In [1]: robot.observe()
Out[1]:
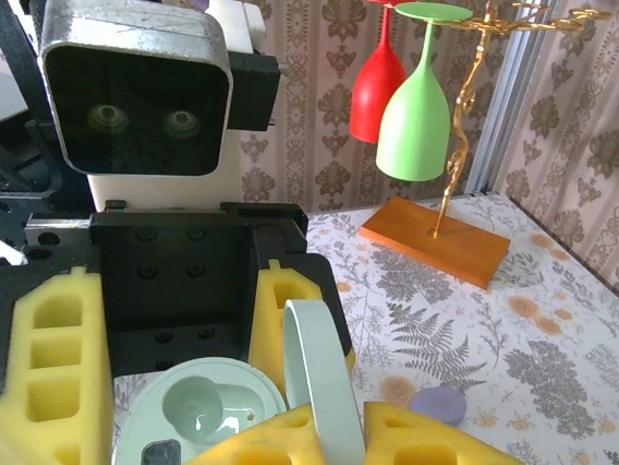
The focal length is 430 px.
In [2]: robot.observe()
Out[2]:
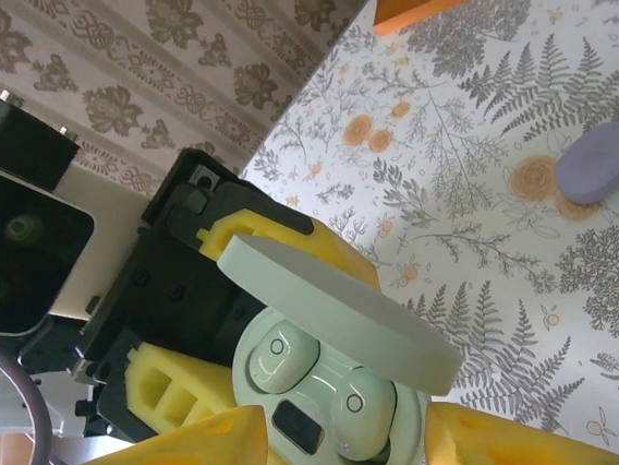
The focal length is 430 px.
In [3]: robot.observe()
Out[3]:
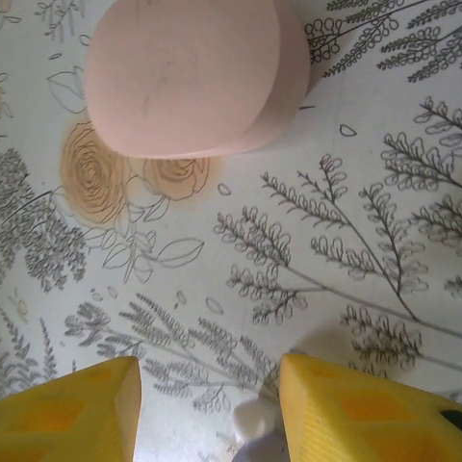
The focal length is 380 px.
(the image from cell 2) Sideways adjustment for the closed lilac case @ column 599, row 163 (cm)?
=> Probably 18.1 cm right.
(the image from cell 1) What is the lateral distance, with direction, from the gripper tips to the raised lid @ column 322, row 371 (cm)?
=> Best guess: 0.5 cm left.
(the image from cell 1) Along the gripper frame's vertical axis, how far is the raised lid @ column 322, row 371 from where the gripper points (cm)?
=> Moving 1.7 cm up aligns it.
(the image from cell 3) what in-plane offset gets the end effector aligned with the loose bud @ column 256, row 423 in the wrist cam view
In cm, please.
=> About 1.5 cm right and 3.1 cm down.
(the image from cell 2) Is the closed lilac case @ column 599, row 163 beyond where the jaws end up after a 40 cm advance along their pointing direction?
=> Nope
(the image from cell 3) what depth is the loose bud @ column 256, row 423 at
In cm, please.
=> Somewhere near 11.6 cm.
